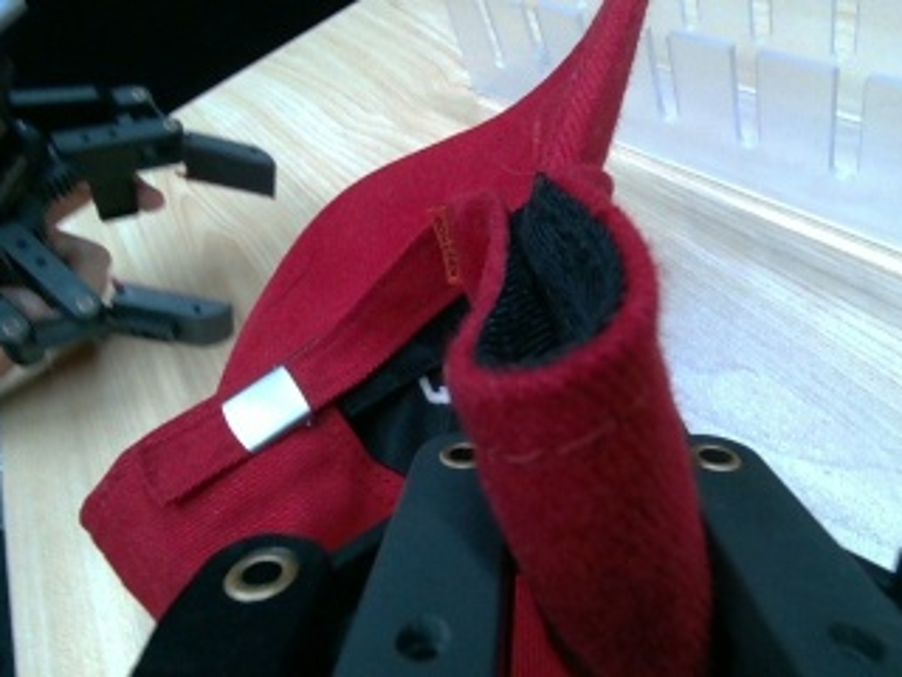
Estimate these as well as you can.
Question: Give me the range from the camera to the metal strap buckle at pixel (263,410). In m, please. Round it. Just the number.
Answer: 0.21

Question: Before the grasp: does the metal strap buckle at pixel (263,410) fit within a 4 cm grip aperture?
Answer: Yes

